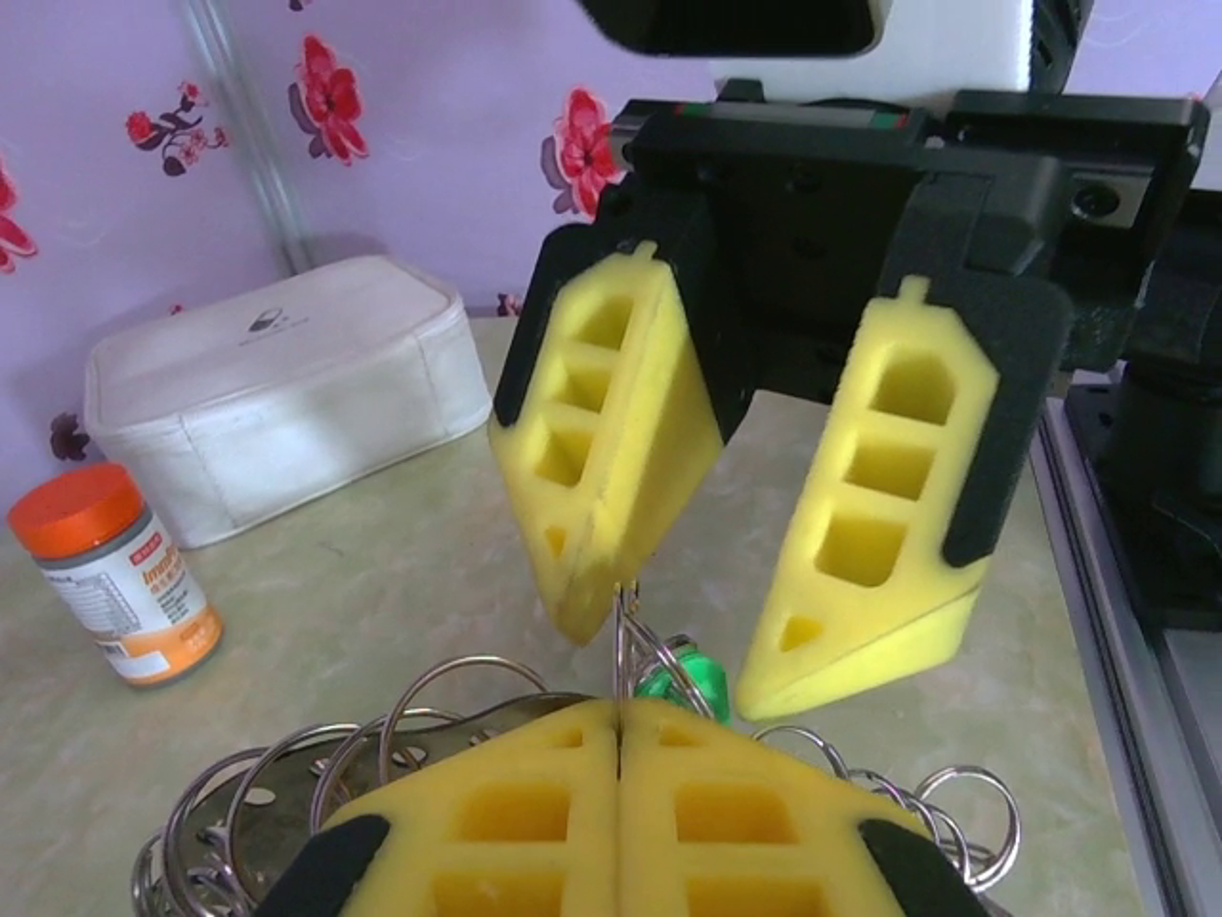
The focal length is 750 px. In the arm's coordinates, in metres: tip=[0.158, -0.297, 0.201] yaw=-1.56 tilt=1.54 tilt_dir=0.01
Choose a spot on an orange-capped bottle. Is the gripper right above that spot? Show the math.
Orange-capped bottle: pixel (119, 574)
Where the gripper would land: below the picture
Gap right in the picture ≈ -0.260 m
Gap up in the picture ≈ 0.202 m
Picture right, in the arm's axes = (cos(yaw), sin(yaw)) = (cos(-1.56), sin(-1.56)) = (0.011, -1.000)
Picture up, in the arm's axes = (-sin(yaw), cos(yaw)) = (1.000, 0.011)
Move = gap right · picture right + gap up · picture up = -0.260 · (0.011, -1.000) + 0.202 · (1.000, 0.011) = (0.199, 0.262) m
Goal = tip + move = (0.158, -0.297) + (0.199, 0.262) = (0.357, -0.035) m
Length of the move = √(0.199² + 0.262²) = 0.329 m
Lined up (within 0.02 m)? 0.329 ≥ 0.02, so no
